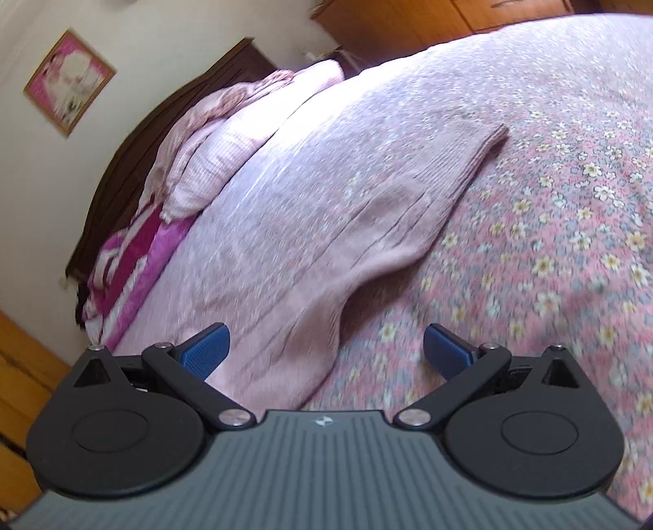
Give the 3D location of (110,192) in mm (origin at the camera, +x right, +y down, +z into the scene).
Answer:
(-1462, -428, 1667)

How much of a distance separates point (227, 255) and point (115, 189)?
5.867 feet

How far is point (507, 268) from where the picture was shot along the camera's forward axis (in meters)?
0.132

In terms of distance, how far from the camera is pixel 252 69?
5.682 ft

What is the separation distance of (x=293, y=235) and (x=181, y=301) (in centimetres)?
33.9

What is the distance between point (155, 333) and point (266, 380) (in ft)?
1.578

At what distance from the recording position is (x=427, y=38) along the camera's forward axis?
3.932ft

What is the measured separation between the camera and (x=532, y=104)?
18.0 centimetres

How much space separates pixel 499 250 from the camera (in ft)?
0.465

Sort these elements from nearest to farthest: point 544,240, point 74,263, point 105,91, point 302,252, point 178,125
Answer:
point 544,240 < point 302,252 < point 178,125 < point 105,91 < point 74,263

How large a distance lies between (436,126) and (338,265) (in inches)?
6.58

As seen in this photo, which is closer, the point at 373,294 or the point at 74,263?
the point at 373,294

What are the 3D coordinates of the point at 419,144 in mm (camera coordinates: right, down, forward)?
(88, -105, 265)

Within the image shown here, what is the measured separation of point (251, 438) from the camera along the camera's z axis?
51 millimetres

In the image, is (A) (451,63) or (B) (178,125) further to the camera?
(B) (178,125)

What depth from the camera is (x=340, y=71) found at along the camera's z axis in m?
1.132

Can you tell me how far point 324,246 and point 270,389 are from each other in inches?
5.21

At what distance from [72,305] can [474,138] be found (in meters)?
2.768

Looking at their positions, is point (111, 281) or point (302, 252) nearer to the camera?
point (302, 252)

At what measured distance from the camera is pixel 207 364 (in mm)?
107

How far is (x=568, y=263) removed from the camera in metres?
0.106

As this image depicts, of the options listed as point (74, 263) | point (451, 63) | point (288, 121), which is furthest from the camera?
point (74, 263)

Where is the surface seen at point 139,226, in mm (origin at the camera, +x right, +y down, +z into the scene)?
(-1052, -162, 1488)
